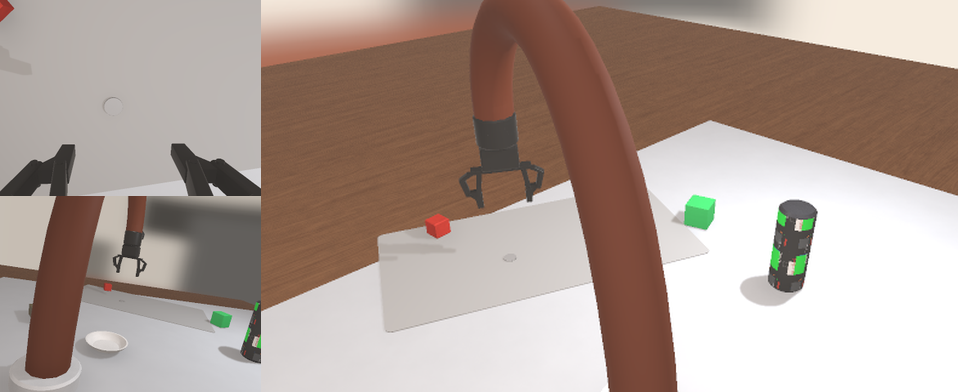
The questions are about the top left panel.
Operator: distance from camera to the spot at (174, 118)? Roughly is fine.
Robot: about 26 cm
Operator: I'd like the distance from the camera to the spot at (223, 102). Roughly is fine.
Robot: about 26 cm
Operator: Find the real distance, not the image one, between the spot at (223, 102) and the spot at (35, 108). Roughly is fine.
Robot: about 21 cm
Operator: Estimate the real-world distance between the spot at (174, 118) and the spot at (149, 91). Roughly is fine.
Robot: about 4 cm
Operator: distance from camera to the spot at (136, 148)? Roughly is fine.
Robot: about 27 cm
Operator: The spot at (225, 122) to the spot at (171, 103), how far? Roughly is fine.
Robot: about 7 cm
Operator: camera to the spot at (35, 108) distance pls
Roughly is fine.
Robot: about 24 cm
Operator: Is distance camera to the spot at (171, 103) smaller than 34 cm?
Robot: yes
